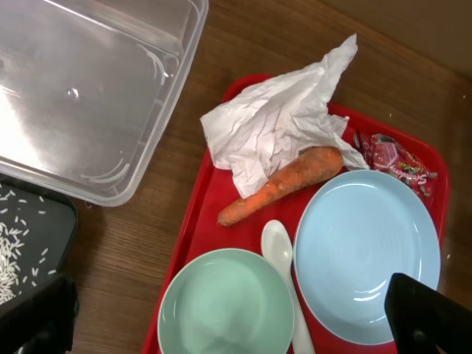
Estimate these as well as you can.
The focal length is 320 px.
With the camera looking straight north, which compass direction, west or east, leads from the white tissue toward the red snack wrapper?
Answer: east
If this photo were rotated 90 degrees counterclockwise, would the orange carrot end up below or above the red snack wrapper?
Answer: below
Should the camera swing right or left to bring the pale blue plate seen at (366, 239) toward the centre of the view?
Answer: right
